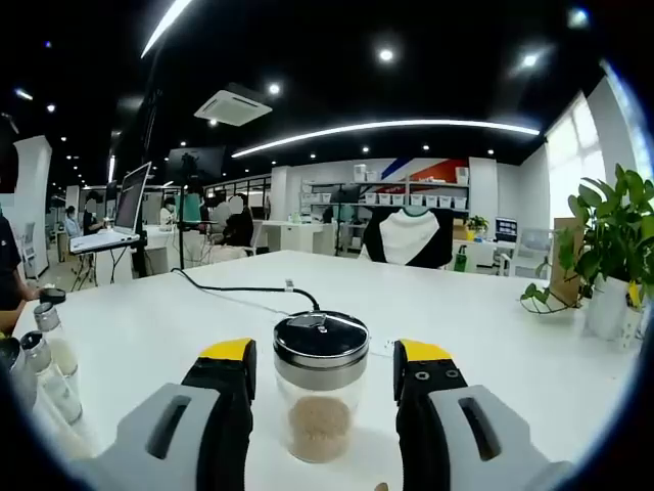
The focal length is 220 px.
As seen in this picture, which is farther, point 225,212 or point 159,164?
point 159,164

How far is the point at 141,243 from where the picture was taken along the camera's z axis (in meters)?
0.61

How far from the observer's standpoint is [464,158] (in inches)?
156.84

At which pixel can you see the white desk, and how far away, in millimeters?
[491, 338], 267 millimeters

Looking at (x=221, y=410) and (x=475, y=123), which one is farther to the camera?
(x=475, y=123)

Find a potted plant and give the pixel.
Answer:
[602, 257]

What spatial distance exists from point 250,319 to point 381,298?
299 millimetres

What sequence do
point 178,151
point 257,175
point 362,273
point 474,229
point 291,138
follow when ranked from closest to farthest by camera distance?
1. point 362,273
2. point 178,151
3. point 474,229
4. point 291,138
5. point 257,175

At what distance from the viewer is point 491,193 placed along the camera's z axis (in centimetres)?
359.3

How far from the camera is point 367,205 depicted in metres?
5.11

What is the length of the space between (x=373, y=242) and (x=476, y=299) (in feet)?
2.15

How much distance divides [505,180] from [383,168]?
10.221 ft

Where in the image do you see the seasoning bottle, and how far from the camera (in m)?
(320, 386), 0.104 m

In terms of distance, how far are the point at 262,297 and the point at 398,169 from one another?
5287mm

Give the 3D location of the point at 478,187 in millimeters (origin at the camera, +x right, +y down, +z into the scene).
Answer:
(3377, -1261, 3731)

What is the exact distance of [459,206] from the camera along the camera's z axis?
12.760 feet

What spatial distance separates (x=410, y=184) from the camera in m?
4.60

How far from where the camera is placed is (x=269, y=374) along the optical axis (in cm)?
22.0

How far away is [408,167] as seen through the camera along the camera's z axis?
4.80 metres

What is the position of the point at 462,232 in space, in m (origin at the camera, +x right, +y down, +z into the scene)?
(1.685, -0.153, 2.256)

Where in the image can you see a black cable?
(241, 287)
